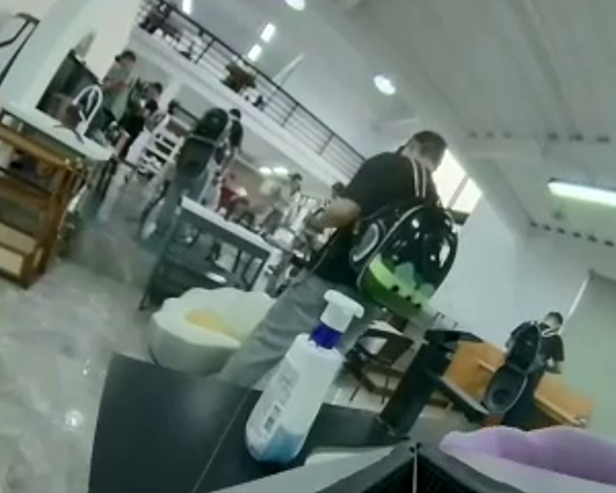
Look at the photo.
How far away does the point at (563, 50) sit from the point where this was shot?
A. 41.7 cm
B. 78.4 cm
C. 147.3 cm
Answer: C
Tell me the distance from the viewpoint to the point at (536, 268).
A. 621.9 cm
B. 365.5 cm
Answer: B
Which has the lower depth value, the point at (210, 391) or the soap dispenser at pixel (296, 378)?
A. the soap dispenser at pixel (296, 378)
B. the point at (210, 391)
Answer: A
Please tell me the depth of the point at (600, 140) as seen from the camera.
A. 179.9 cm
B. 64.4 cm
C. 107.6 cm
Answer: A
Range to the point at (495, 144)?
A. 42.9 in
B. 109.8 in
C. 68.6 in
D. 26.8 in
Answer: B
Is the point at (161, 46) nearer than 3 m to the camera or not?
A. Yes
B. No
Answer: B
